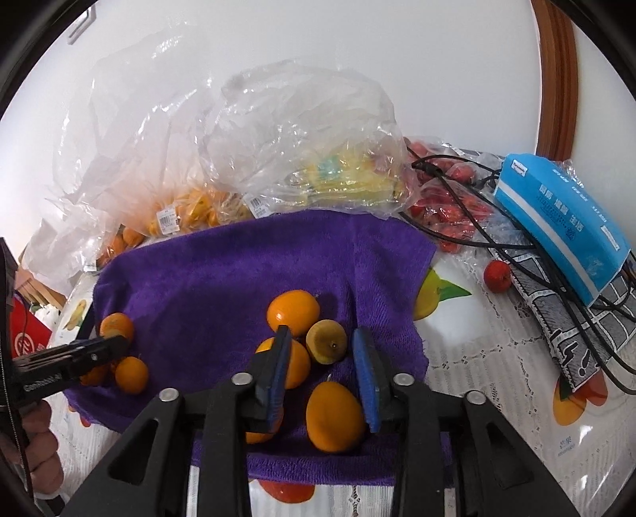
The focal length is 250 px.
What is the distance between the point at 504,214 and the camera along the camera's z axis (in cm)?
18.9

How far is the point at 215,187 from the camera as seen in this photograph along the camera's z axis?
24.5 centimetres

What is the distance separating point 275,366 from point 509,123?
486 mm

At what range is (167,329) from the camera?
0.20m

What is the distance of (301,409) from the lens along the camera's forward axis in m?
0.13

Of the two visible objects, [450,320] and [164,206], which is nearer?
[450,320]

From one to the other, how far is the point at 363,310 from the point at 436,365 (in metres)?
0.06

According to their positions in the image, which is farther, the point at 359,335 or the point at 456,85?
the point at 456,85

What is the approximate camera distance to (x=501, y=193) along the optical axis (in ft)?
0.64

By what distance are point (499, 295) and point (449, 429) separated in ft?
0.49

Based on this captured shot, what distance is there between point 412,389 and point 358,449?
0.170 ft

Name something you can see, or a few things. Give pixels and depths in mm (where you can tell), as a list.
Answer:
- yellow-brown fruit (327, 342): 143 mm
- towel (223, 271): 236 mm
- blue tissue pack (564, 214)

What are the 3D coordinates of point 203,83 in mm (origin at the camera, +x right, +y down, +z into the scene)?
(-105, -165, 151)

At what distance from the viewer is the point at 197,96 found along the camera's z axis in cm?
15.2

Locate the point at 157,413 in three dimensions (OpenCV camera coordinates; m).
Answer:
(-0.051, 0.044, 0.054)

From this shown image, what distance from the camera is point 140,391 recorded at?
0.467 feet

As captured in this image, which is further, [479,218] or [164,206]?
[164,206]

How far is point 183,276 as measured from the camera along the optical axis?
0.802 feet
